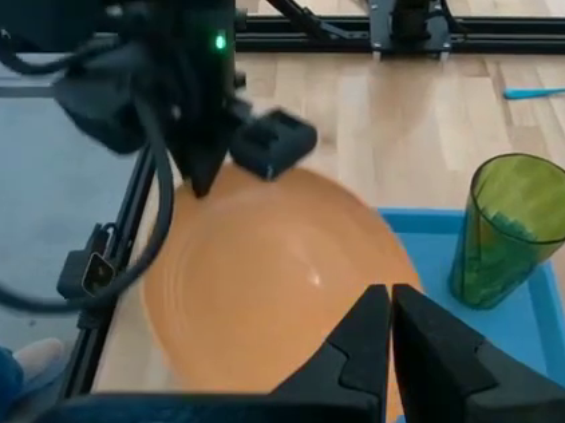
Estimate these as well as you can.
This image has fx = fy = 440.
Turn this photo upside down. Is the gripper then to the right or left of the cup?
=> right
In the camera image, if the gripper moves a little to the right, is it moving away from or toward the cup?
=> toward
If every pixel's y were replaced by height minus y, which side would the tray at 522,325 land on, right or left?
=> right
